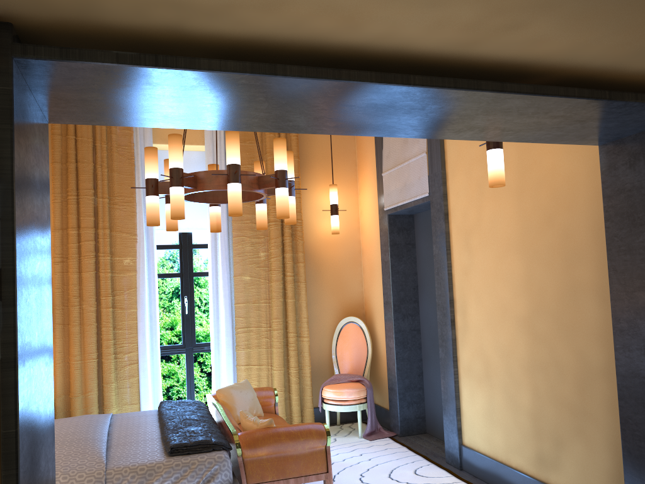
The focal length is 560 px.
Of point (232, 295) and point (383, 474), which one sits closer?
point (383, 474)

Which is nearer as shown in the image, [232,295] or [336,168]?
[232,295]

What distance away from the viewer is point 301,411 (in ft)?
18.9

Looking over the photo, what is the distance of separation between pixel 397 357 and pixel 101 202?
319 centimetres

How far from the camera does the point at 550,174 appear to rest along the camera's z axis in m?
3.37

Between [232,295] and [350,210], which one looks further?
[350,210]

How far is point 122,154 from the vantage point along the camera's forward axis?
5.39m

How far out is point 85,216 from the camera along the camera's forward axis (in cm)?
519

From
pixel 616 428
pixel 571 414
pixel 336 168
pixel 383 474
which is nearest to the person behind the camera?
pixel 616 428

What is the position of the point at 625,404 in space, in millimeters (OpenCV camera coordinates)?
(1423, 706, 2620)

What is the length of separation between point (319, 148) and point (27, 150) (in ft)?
15.6

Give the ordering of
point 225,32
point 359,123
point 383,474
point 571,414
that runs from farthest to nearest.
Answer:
point 383,474 → point 571,414 → point 359,123 → point 225,32

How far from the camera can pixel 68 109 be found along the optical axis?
183 centimetres

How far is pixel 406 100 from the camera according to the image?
191 centimetres

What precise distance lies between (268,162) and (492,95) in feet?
13.4

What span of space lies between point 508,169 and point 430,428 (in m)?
2.80

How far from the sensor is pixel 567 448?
3.30m

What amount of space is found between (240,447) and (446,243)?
2226 mm

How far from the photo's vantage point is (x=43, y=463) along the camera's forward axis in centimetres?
168

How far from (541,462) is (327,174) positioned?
3710 millimetres

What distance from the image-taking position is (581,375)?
3182mm

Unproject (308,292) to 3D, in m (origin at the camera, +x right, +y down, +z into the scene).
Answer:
(-0.15, 0.42, 6.04)

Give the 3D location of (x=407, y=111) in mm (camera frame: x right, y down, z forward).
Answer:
(310, -518, 2029)
